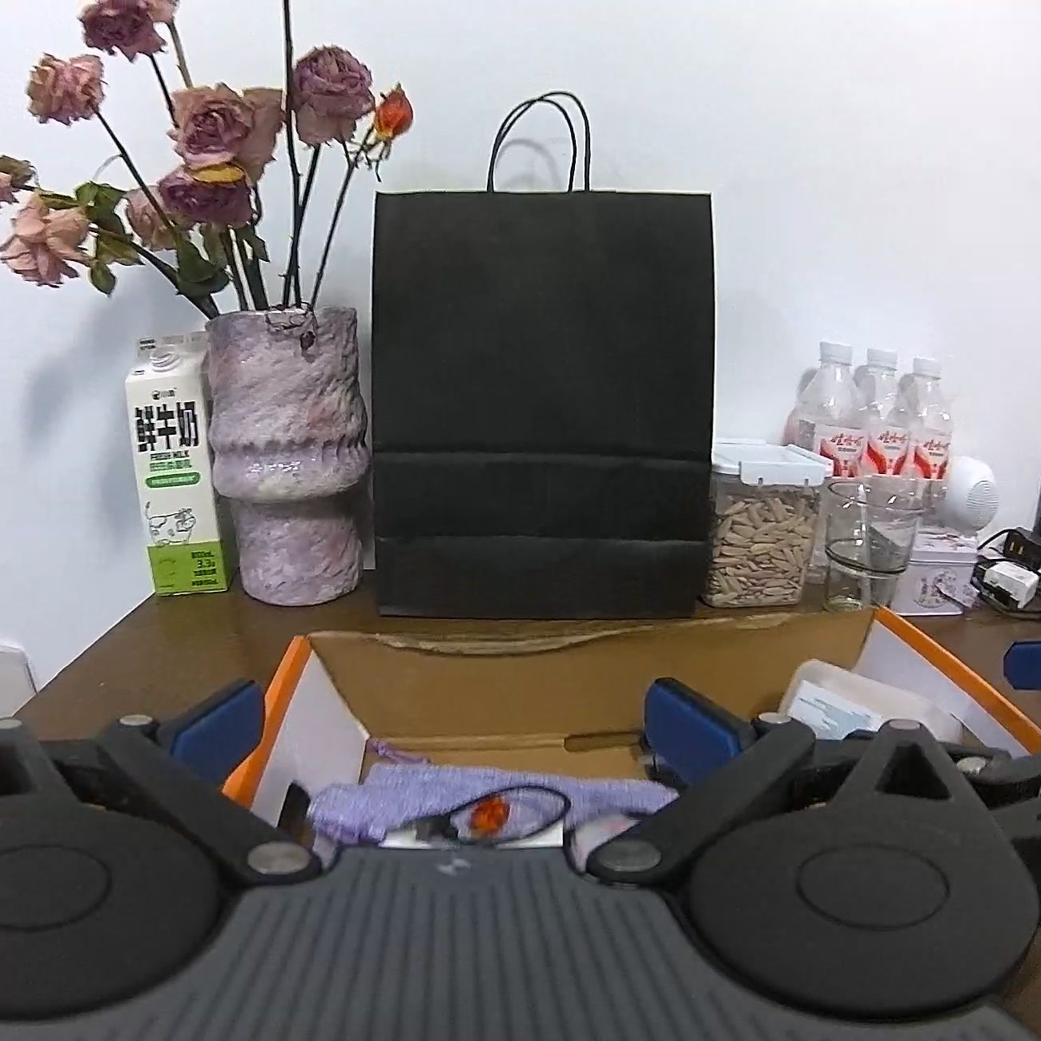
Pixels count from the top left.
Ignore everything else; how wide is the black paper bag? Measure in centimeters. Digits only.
25.0
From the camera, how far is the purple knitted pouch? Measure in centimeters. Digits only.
21.5
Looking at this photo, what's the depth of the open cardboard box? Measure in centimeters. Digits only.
29.5
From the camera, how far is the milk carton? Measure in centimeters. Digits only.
47.7
